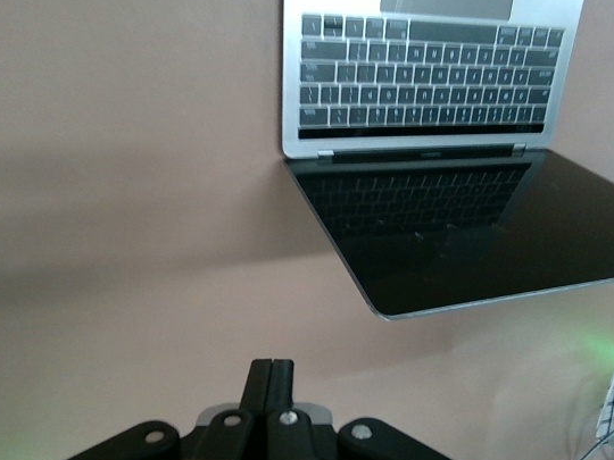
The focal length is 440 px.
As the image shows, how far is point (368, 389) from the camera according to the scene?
54.6 centimetres

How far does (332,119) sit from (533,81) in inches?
8.57

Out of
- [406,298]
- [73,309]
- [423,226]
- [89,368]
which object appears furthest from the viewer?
[89,368]

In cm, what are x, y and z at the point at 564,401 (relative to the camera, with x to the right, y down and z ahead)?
(39.9, 26.6, 69.0)

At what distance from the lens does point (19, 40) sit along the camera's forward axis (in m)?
0.303

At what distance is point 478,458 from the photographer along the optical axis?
67.6 cm

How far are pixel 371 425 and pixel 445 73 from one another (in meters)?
0.372

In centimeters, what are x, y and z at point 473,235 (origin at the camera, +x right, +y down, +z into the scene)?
(11.6, 0.4, 30.9)

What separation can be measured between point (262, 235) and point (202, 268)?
0.063 metres

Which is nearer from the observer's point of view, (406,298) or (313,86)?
(406,298)

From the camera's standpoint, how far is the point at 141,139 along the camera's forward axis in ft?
1.160

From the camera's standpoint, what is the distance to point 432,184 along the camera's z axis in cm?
37.7

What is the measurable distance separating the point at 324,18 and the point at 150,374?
371 mm

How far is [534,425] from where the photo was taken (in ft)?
2.266

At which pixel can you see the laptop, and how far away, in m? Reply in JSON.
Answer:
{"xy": [433, 89], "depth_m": 0.410}

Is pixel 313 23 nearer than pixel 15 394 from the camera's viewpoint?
Yes

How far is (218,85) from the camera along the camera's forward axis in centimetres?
35.6

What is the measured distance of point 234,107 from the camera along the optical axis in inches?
14.44
